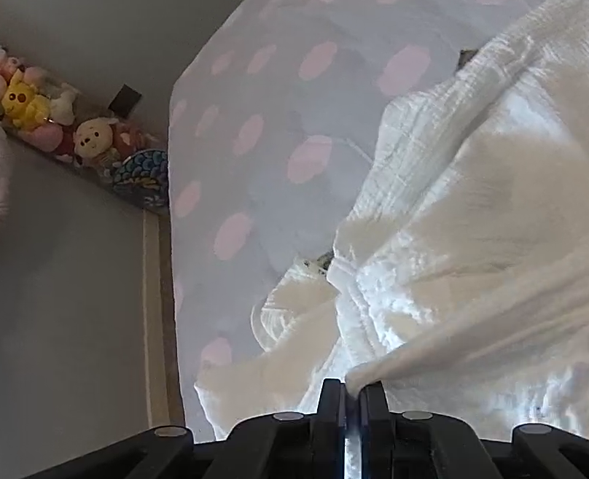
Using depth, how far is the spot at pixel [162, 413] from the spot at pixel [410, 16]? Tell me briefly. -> Looks like 136cm.
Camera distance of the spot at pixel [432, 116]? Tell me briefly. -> I'd say 43cm.
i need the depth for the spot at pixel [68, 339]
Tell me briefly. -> I'd estimate 149cm.
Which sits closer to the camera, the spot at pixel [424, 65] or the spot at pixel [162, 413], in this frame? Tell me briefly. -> The spot at pixel [424, 65], it seems.
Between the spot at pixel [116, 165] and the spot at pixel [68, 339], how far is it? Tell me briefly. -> Around 76cm.
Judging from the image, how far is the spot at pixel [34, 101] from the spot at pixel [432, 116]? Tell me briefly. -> Roughly 175cm.
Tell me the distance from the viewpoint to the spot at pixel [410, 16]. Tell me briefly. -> Somewhere near 61cm.
